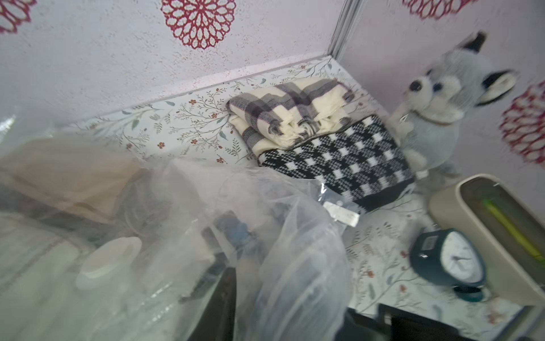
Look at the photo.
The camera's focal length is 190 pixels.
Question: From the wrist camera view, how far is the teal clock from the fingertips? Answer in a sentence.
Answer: I estimate 36.8 centimetres.

